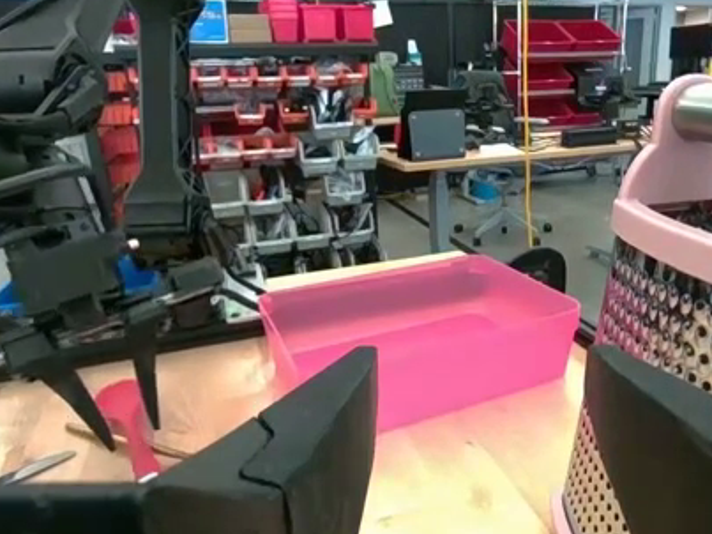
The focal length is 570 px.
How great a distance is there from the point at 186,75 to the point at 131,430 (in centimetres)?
35.6

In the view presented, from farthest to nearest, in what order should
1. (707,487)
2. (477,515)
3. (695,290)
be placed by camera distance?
1. (477,515)
2. (695,290)
3. (707,487)

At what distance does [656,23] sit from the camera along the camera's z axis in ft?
14.22

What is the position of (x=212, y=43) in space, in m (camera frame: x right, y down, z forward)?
(-0.485, -0.771, 2.032)

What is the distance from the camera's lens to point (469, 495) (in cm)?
36.1

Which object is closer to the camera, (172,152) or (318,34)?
(172,152)

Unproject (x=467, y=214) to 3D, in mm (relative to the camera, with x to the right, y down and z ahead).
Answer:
(728, -338, 3642)

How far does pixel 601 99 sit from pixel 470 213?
3.495 ft

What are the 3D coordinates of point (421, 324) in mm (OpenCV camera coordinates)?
(73, 63, 619)

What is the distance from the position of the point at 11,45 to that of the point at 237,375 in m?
0.31

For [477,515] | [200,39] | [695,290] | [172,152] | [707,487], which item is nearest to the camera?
[707,487]

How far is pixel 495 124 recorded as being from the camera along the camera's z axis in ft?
8.53

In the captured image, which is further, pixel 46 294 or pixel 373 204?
pixel 373 204

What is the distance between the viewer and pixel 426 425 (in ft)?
1.44

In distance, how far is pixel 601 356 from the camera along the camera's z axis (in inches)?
3.70

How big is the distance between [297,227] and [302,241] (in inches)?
2.51

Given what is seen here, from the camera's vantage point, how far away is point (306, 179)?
7.218ft

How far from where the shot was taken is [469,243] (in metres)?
3.31

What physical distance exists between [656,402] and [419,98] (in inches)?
84.22

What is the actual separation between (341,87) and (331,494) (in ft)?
7.10

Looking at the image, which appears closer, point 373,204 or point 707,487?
point 707,487

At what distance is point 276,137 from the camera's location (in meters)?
2.15

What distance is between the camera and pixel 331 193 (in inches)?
85.57
